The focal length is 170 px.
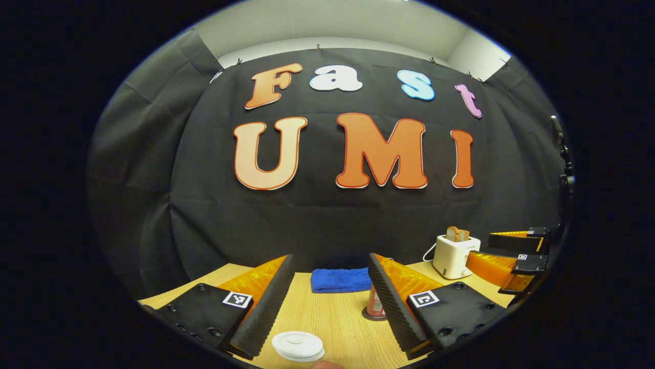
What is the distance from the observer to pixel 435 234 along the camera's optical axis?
568 millimetres

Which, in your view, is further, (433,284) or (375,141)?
(375,141)

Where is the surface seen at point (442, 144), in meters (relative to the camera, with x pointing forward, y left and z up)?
(0.551, -0.491, 0.208)

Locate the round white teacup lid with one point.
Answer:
[298, 344]

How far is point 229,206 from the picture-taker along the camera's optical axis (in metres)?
0.585

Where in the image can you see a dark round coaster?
(372, 318)

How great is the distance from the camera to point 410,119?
559mm

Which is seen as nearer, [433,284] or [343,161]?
[433,284]

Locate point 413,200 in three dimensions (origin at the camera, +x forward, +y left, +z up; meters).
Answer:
(0.557, -0.327, -0.053)

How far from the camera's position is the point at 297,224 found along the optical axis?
59.8 centimetres

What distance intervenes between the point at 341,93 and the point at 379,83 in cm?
22.3

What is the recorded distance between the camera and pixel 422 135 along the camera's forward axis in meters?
0.553

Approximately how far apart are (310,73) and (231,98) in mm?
437

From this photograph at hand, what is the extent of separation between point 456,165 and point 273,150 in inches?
30.75

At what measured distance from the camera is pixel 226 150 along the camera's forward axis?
0.599 m

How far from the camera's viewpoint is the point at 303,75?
0.633m

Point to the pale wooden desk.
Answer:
(337, 318)

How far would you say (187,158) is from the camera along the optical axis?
21.17 inches

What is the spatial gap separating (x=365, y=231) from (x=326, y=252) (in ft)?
0.596
